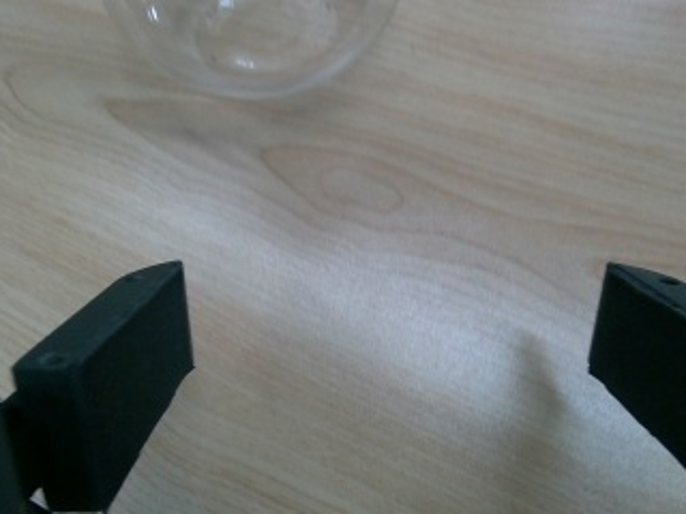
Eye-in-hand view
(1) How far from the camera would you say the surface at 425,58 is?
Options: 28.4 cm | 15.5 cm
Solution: 15.5 cm
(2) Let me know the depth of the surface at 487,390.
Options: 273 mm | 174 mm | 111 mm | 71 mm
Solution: 111 mm
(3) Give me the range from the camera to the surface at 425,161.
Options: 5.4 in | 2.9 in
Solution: 5.4 in
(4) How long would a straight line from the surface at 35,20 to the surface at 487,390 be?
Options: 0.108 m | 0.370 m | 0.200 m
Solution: 0.200 m
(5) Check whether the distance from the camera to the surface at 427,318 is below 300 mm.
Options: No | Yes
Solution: Yes
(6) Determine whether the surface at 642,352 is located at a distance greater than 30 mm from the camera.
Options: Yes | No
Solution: Yes
